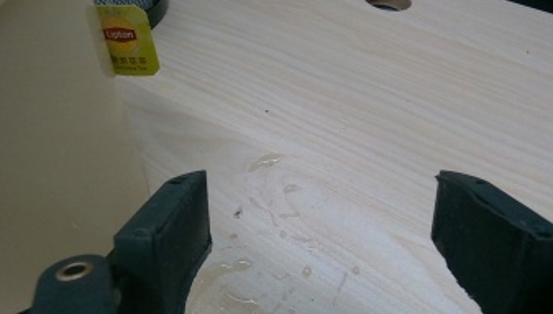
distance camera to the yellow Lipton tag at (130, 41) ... 0.160 metres
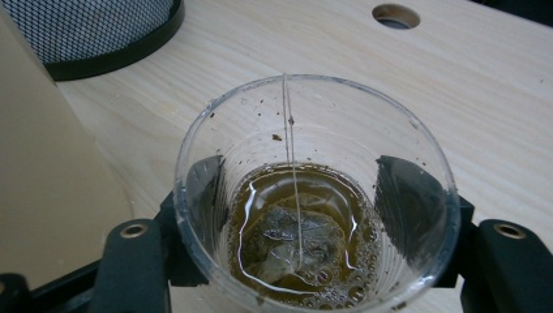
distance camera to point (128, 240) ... 0.063 metres
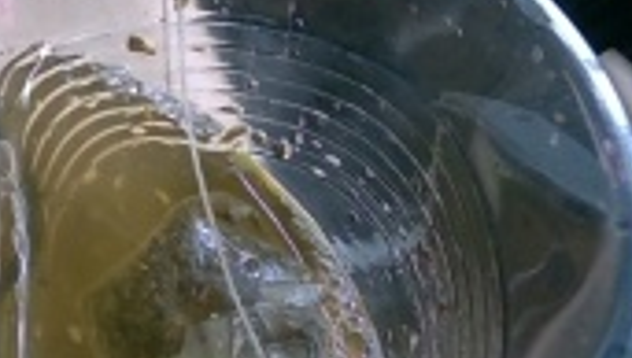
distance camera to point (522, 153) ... 0.102 metres
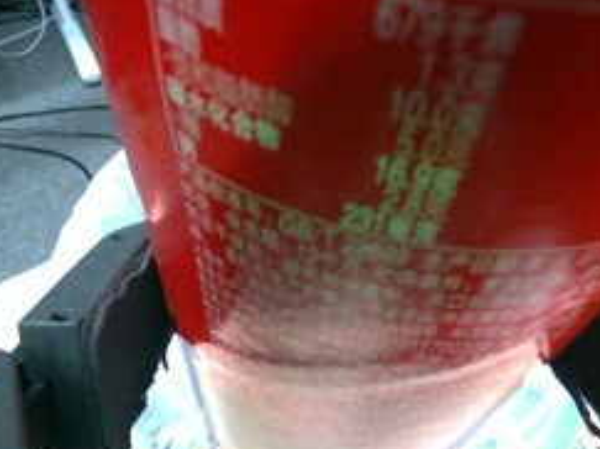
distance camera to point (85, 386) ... 0.070 metres
